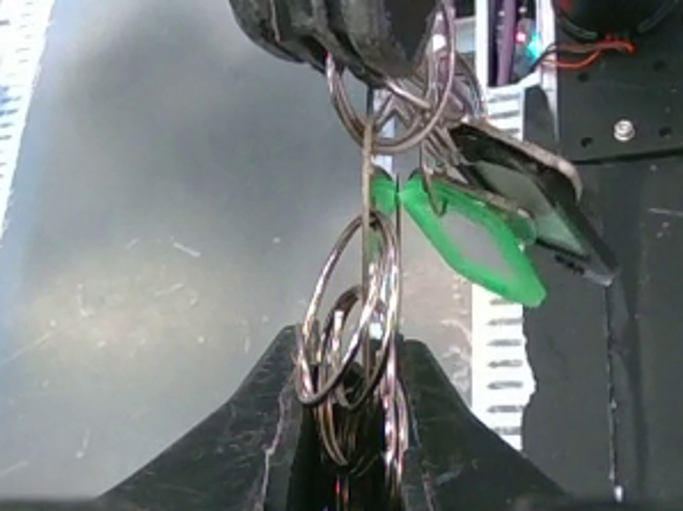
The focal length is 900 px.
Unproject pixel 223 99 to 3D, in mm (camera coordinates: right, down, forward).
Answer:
(-77, -102, 588)

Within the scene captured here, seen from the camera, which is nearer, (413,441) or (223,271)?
(413,441)

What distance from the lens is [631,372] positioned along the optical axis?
424 mm

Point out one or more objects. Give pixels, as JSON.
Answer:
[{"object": "green-headed key", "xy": [464, 237]}, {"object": "keyring", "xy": [363, 299]}]

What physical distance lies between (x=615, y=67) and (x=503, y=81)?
0.212 ft

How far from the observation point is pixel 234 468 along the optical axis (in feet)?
0.289

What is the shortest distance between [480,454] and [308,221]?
0.439 m

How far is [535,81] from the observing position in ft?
1.649

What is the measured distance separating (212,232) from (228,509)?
0.482m

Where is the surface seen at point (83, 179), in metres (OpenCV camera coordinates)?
(-0.174, -0.051, 0.611)

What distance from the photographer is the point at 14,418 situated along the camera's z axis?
1.839ft

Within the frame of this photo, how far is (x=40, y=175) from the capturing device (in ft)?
2.063

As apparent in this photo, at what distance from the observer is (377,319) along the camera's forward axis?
13.5 cm

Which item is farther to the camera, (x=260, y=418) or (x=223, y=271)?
(x=223, y=271)

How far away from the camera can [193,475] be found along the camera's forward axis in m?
0.086

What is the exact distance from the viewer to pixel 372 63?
9.0 centimetres

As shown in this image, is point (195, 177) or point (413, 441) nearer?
point (413, 441)

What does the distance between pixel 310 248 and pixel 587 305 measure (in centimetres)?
16.3
